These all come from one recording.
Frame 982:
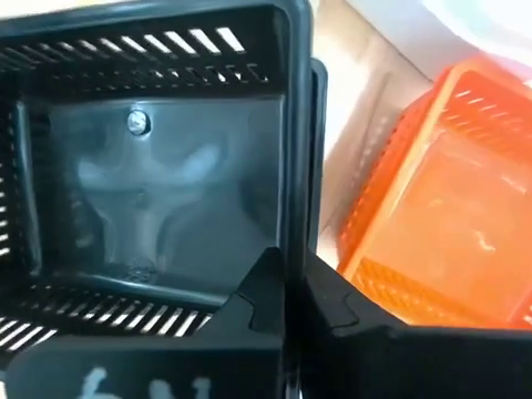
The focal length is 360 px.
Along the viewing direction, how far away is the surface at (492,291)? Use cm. 23 cm
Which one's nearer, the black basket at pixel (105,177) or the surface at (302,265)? the surface at (302,265)
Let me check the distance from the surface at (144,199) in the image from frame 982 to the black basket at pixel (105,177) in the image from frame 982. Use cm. 2 cm
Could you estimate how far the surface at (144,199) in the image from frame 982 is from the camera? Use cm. 16 cm
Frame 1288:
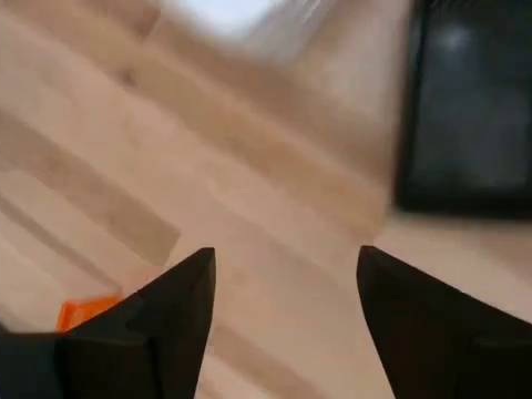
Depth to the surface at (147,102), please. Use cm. 33 cm
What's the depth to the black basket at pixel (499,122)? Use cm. 26 cm
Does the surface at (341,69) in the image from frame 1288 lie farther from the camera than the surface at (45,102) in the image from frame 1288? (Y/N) N
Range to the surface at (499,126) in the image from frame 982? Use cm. 19 cm
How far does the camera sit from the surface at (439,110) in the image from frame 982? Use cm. 15 cm
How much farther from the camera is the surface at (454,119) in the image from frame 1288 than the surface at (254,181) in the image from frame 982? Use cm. 12 cm
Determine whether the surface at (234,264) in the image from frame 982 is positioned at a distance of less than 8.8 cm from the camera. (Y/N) N
